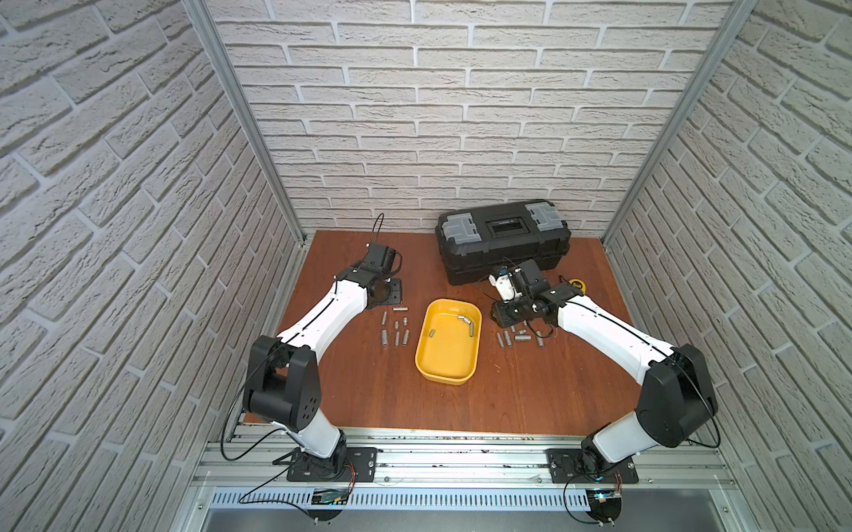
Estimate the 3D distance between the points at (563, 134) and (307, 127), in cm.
75.3
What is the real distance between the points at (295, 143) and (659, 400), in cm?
107.3
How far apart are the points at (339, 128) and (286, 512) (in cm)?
97.7
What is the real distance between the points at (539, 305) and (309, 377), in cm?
42.1
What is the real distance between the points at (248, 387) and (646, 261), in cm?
113.3
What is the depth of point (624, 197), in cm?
112.0
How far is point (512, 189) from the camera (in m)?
1.11
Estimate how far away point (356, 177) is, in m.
1.07
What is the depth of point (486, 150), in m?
1.00
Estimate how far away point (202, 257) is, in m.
0.75
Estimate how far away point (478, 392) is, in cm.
86.7
